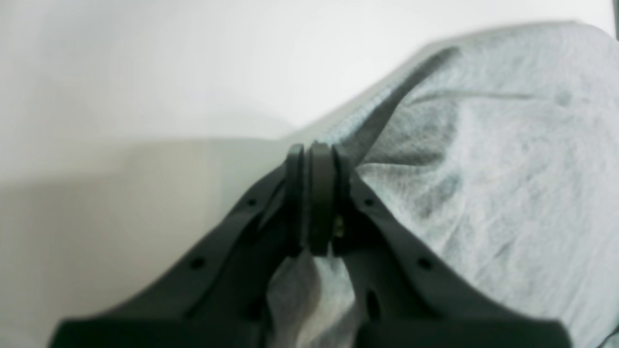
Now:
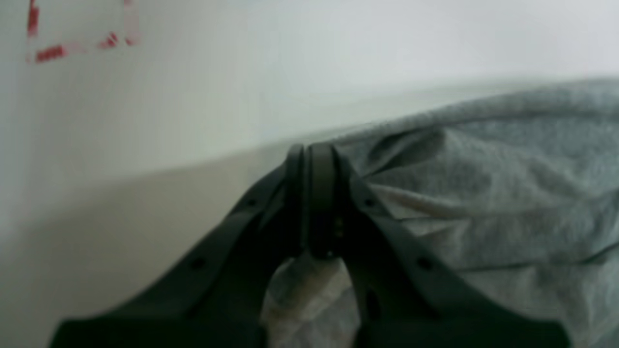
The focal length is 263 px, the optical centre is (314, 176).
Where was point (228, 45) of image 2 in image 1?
[138, 91]
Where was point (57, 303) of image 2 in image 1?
out of view
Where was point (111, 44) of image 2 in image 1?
out of view
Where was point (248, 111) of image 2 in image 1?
[157, 202]
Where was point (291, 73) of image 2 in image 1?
[235, 154]
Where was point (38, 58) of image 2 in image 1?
out of view
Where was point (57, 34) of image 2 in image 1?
out of view
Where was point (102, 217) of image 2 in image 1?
out of view
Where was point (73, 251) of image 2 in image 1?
out of view
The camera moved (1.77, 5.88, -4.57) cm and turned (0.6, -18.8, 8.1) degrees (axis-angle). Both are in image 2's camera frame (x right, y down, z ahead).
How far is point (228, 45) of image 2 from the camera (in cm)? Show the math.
In image 1: (138, 91)
Lens distortion: small
Corrected for the turn = (138, 91) rotated by (-0.6, 18.8, -8.1) degrees = (236, 122)
Shift in y = 122 − 45 = 77 px
Pixels from centre = 122 − 176 = -54 px
Depth = (focal length × move down − pixels from centre × move ahead) ÷ shift = (263 × 5.88 − (-54) × (-4.57)) ÷ 77 = (1546.44 − 246.78) ÷ 77 = 1299.66 ÷ 77 = 16.9 cm
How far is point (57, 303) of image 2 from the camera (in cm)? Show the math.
In image 1: out of view, so can't triangulate
Estimated depth ≈ 16.6 cm
